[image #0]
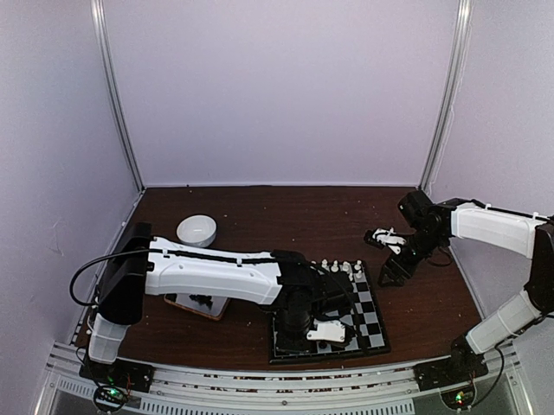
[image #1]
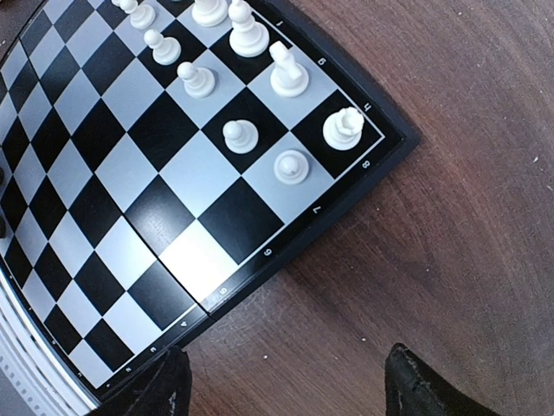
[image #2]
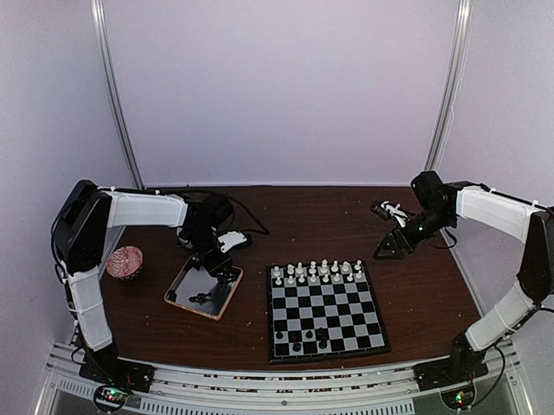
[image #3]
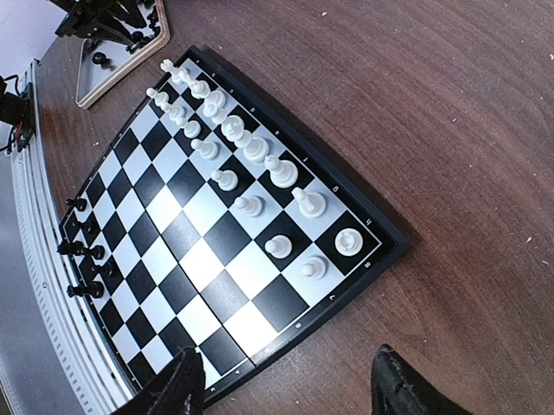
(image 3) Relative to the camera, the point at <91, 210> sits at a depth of 28.2 centimeters.
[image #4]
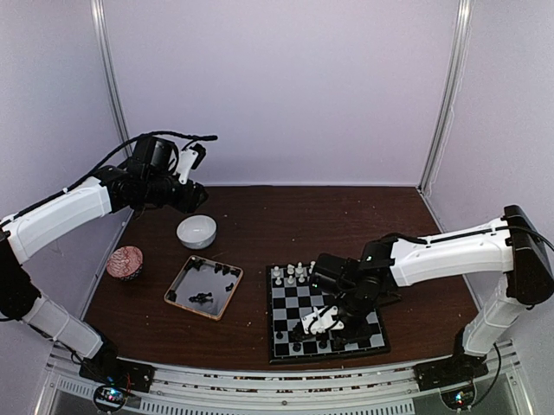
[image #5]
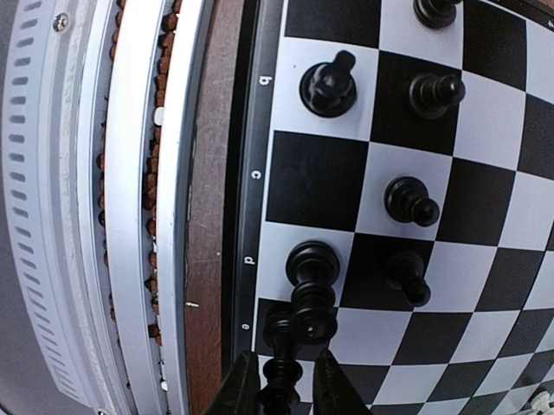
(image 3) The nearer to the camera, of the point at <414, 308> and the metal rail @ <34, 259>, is the point at <414, 308>.
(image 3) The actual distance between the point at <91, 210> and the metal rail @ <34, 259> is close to 20.3 centimeters.
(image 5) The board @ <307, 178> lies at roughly 9.6 centimeters from the camera.
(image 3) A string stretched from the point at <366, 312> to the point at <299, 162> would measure 11.8 centimeters.
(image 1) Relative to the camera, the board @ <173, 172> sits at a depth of 14.2 centimeters.
